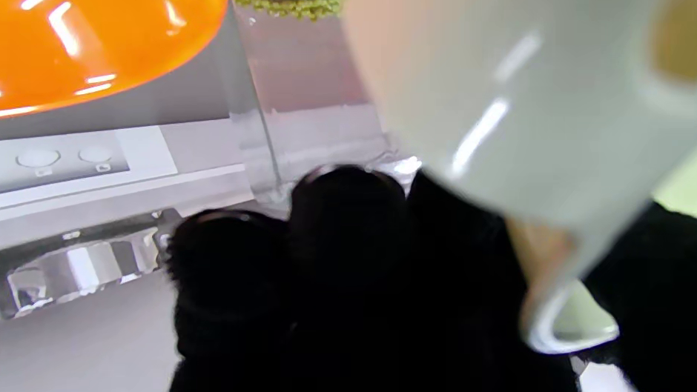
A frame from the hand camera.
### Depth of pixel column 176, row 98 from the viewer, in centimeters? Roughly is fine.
Close to 41 centimeters.

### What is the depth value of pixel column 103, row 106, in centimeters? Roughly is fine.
Approximately 38 centimeters.

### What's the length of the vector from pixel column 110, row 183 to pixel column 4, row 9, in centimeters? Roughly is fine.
It comes to 29 centimeters.

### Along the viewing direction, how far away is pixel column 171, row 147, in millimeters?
It's about 481 millimeters away.

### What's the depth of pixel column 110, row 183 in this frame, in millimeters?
Somewhere near 428 millimeters.

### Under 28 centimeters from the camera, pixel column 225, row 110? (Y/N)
N

